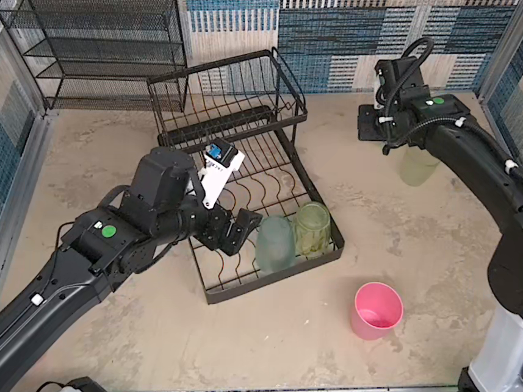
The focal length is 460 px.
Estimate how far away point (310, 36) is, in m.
1.143
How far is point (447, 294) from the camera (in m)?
0.898
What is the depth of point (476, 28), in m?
1.126
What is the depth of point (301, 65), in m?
1.208
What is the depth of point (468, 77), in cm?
124.5
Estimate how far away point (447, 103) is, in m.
0.664
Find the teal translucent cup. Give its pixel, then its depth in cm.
(276, 242), 83.2 cm
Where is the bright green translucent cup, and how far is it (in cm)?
(312, 219), 89.1 cm
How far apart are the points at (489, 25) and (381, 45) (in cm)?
25.5
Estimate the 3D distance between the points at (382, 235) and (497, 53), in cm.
57.2
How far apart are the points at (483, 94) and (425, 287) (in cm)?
61.2
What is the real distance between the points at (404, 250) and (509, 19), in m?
0.614
